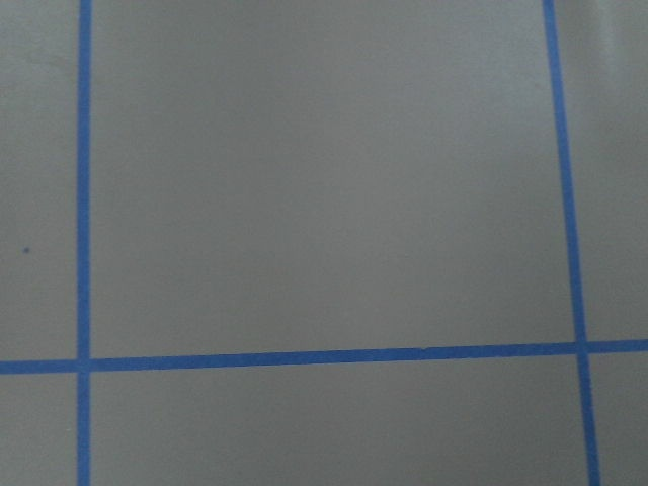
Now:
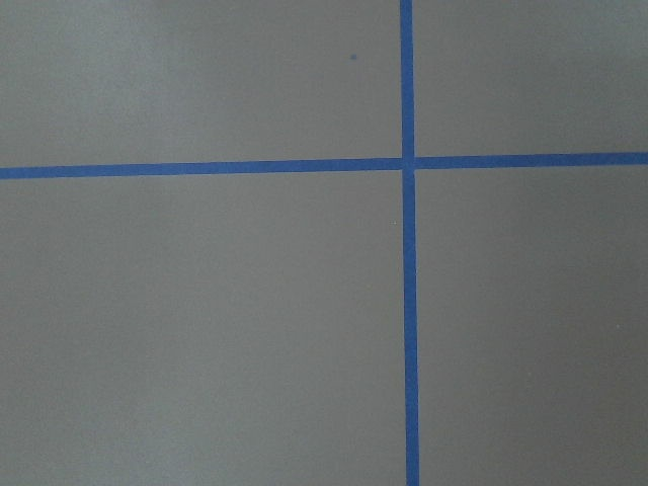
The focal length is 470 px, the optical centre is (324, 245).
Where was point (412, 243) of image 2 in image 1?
[86, 450]
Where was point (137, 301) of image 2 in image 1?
out of view
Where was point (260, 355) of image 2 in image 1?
out of view
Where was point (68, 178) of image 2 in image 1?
out of view
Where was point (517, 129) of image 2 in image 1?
[195, 328]
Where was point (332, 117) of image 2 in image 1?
[3, 316]
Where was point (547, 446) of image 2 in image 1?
out of view
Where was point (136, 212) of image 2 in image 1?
out of view
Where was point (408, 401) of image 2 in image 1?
out of view
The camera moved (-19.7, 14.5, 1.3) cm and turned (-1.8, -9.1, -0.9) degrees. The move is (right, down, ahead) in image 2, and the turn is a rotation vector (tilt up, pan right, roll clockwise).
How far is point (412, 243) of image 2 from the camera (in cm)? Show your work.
In image 1: (86, 450)
Lens distortion: small
Without the rotation = (86, 450) rotated by (1.8, 9.1, 0.9) degrees = (173, 417)
Disparity in x = 173 - 412 = -239 px
Pixels from centre = 173 - 324 = -151 px
Depth = (focal length * move right - pixels from centre * move ahead) / disparity = (470 * (-19.7) - (-151) * 1.3) / (-239) = (-9259 - (-196.3)) / (-239) = -9062.7 / (-239) = 37.9 cm
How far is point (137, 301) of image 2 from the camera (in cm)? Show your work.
In image 1: out of view, so can't triangulate
Depth: about 39.6 cm
